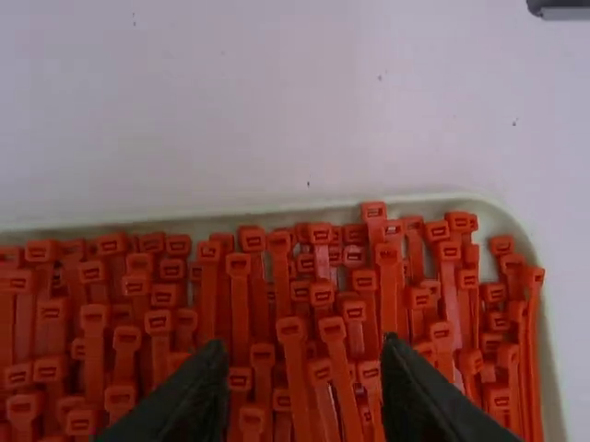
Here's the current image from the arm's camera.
distant one of the white table at (277, 91), the surface at (52, 308)	The white table at (277, 91)
nearer to lens (the surface at (562, 382) / the surface at (207, 372))	The surface at (207, 372)
the surface at (108, 45) or the surface at (64, 287) farther away	The surface at (108, 45)
the surface at (391, 123) depth value	6.7 in
the surface at (351, 145) camera depth	6.5 in
